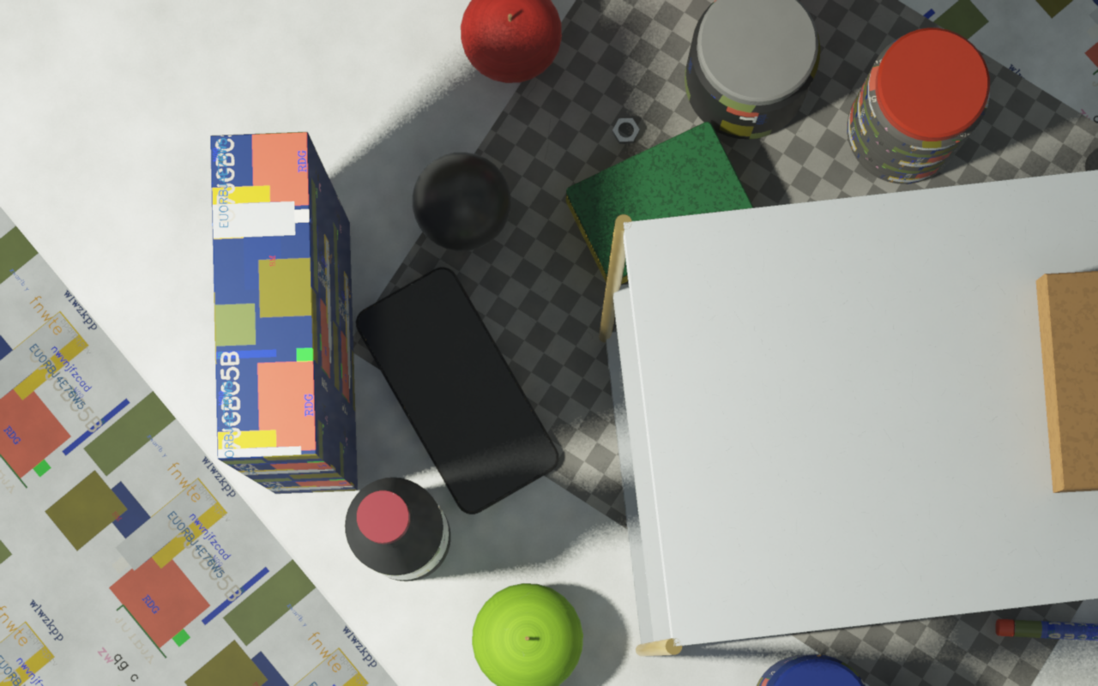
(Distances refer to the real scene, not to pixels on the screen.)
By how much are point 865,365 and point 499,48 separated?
0.491 meters

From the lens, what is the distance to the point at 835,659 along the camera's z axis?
153.0 centimetres

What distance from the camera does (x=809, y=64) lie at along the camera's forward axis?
1556 mm

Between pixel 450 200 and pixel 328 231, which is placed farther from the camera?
pixel 450 200

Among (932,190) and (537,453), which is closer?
(932,190)

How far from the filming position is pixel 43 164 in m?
1.656

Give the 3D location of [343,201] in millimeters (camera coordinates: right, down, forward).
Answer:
(-141, -97, 1653)

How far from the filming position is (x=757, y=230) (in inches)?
47.75

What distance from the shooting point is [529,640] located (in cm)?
154.6

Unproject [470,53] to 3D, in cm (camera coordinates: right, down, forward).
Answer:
(-5.3, -19.5, 162.1)

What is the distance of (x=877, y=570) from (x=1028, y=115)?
56.7 centimetres

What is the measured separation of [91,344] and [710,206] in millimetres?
897

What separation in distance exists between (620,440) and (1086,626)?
33.4cm

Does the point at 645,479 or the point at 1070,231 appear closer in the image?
the point at 1070,231

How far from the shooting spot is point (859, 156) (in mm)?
1636

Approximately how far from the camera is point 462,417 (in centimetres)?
162.4

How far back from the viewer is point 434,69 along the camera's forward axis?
5.462 feet
